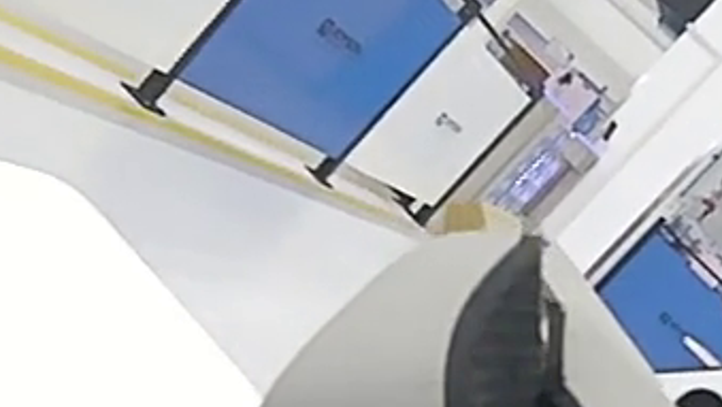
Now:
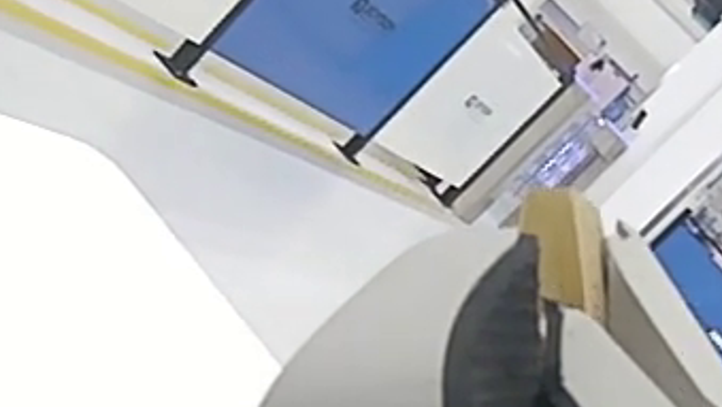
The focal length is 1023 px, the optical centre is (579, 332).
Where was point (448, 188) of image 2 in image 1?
[421, 206]
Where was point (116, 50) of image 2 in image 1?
[83, 82]
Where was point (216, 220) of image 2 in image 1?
[190, 247]
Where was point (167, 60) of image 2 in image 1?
[134, 91]
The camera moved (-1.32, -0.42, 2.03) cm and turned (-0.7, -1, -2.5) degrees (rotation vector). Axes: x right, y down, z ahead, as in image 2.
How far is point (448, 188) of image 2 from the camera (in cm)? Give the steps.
In image 1: (421, 206)
Lens distortion: small
With the camera's turn undone = (421, 206) rotated by (0.7, 1, 2.5) degrees = (445, 187)
Shift in x = 445 − 448 = -3 px, too small to triangulate
Estimated depth ≈ 556.9 cm
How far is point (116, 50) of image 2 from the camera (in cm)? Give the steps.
In image 1: (83, 82)
Lens distortion: too large to triangulate
Estimated depth ≈ 307.1 cm
